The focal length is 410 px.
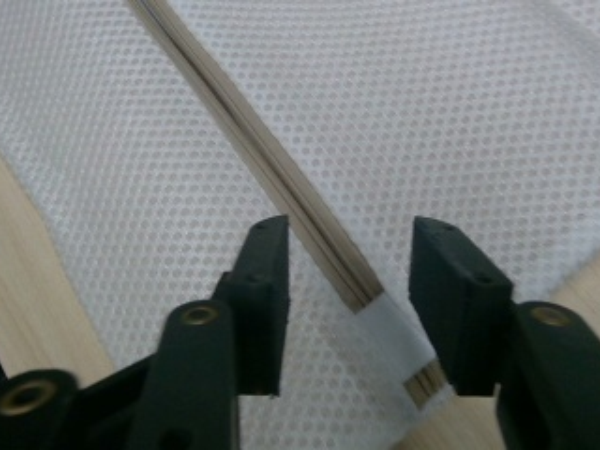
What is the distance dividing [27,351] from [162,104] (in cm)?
10.2

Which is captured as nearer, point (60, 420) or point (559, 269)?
point (60, 420)

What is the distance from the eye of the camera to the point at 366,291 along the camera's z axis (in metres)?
0.134

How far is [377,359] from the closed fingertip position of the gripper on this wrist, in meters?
0.042

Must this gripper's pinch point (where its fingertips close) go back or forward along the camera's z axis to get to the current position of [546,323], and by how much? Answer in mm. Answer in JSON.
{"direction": "back", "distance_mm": 46}

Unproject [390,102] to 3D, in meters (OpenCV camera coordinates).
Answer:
(0.033, -0.045, 0.147)

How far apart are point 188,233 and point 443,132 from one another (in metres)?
0.097

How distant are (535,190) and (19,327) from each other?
0.186 meters

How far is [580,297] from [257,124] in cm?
12.4

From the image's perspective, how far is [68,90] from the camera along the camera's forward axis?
167 millimetres

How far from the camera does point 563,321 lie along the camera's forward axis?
2.60 inches

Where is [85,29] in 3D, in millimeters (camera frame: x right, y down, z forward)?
(-89, -81, 171)

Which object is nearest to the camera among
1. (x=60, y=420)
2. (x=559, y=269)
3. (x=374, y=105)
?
(x=60, y=420)

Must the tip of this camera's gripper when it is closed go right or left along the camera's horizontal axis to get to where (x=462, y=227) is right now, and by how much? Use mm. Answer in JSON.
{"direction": "right", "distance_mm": 41}

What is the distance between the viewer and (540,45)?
0.474ft

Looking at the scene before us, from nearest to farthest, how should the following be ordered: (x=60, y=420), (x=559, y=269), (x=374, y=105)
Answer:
(x=60, y=420) < (x=559, y=269) < (x=374, y=105)

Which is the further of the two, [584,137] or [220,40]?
[220,40]

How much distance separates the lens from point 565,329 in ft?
0.211

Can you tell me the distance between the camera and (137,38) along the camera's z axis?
0.547ft

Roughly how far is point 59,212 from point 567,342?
0.164 meters

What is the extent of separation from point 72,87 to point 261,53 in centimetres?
7.8

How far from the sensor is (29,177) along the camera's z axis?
16.1 centimetres

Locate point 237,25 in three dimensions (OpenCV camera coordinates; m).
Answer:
(-0.024, -0.078, 0.160)

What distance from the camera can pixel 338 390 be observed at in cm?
12.9

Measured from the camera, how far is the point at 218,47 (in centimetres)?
16.1

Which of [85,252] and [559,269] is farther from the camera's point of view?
[85,252]

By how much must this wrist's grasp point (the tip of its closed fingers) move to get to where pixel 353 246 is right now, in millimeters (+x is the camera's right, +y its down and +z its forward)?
(5, 1, 26)
